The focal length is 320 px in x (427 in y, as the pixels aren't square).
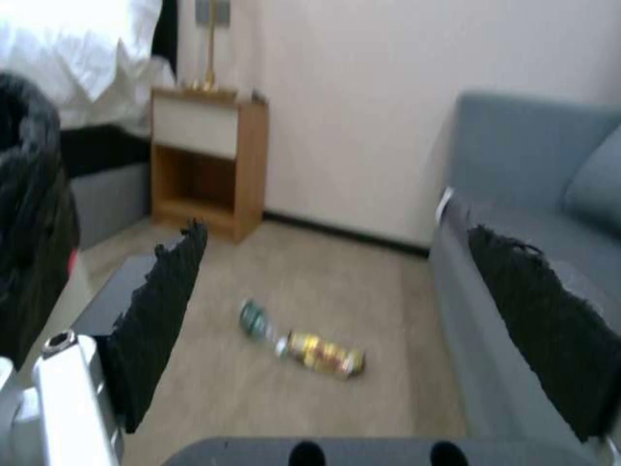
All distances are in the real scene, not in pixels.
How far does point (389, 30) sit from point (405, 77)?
162mm

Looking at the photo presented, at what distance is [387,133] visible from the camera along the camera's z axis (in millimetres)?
1409

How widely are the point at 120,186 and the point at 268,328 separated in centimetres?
79.8

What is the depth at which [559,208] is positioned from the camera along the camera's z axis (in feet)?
3.702

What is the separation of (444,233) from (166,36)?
1402mm

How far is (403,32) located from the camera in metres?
1.322

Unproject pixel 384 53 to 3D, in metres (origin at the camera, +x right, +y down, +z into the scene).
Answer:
(0.314, -0.586, 1.354)

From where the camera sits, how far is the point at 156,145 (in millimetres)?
1301

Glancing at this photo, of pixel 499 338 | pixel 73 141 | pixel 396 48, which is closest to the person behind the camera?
pixel 499 338

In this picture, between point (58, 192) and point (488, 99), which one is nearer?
point (58, 192)

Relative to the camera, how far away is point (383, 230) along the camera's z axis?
1.491 meters

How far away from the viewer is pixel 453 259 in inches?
35.32

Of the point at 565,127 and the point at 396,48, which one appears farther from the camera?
the point at 396,48

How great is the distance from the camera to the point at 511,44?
124.1cm

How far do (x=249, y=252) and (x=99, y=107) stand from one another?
2.061 feet

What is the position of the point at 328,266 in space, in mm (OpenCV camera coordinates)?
(67, 97, 1274)

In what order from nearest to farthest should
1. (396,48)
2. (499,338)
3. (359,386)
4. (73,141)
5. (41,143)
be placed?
(41,143) → (499,338) → (359,386) → (73,141) → (396,48)

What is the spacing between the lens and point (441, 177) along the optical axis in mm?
1390

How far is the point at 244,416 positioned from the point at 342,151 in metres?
1.042

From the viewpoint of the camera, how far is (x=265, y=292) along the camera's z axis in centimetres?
104.2

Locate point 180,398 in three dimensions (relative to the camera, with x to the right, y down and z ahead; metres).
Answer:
(-0.274, 0.256, 0.652)

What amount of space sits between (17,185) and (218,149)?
0.973m
